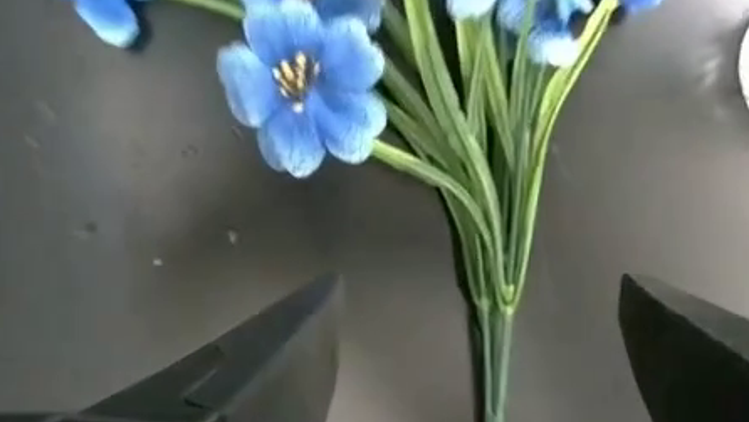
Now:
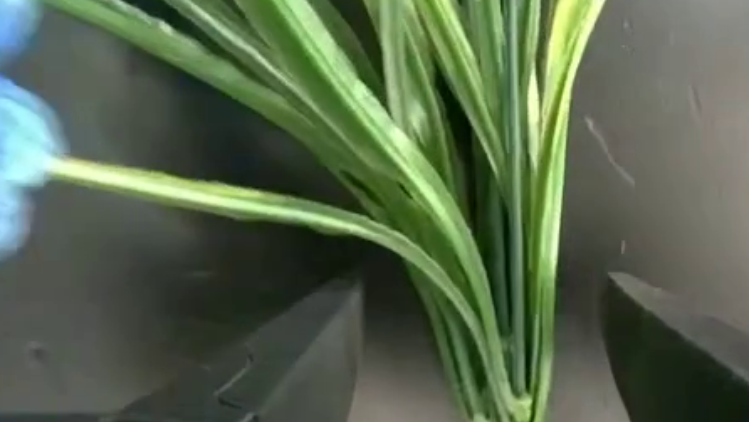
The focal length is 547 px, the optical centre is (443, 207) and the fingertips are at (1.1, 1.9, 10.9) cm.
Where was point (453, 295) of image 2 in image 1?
[480, 225]
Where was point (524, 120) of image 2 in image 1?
[527, 141]
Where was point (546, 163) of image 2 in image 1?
[534, 168]
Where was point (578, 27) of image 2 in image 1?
[556, 99]
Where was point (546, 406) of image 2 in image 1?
[520, 294]
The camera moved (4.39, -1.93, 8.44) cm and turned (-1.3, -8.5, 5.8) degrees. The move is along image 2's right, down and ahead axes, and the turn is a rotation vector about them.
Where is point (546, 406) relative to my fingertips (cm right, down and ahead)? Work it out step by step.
Same point in image 1: (520, 294)
Lens distortion: small
With the camera's turn undone = (520, 294) rotated by (1.3, 8.5, -5.8) degrees = (613, 271)
Disparity in y = 271 − 406 = -135 px
Pixels from centre = 271 − 207 = 64 px
Depth = (focal length × move down − pixels from centre × move ahead) / disparity = (547 × (-1.93) − 64 × 8.44) / (-135) = (-1055.71 − 540.16) / (-135) = -1595.87 / (-135) = 11.8 cm
Right of the camera = (x − centre x) × depth / focal length = (546 − 443) × 11.8 / 547 = 2.2 cm
Down from the camera = (y − centre y) × depth / focal length = (406 − 207) × 11.8 / 547 = 4.3 cm
From the fingertips = (right, down, depth) − fingertips = (2.2, 4.3, 11.8) − (1.1, 1.9, 10.9) = (1.1, 2.4, 0.9) cm
Would the fingertips close on that exact spot? no
